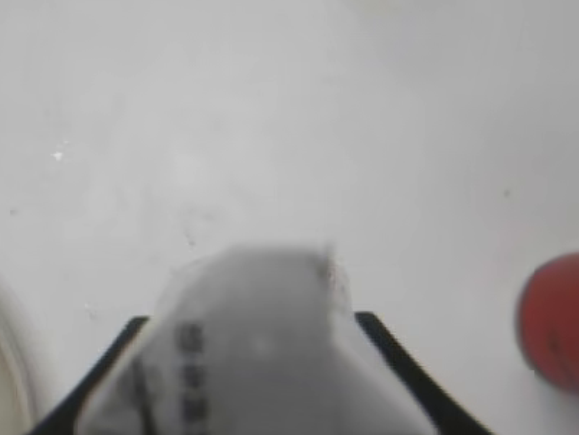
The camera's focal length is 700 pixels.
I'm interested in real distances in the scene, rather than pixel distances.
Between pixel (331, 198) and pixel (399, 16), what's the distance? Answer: 7.9 centimeters.
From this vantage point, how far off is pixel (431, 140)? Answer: 27.3 centimeters.
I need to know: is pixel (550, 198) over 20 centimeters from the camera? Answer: Yes.
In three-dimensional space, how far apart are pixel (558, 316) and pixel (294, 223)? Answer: 10.1 centimeters.
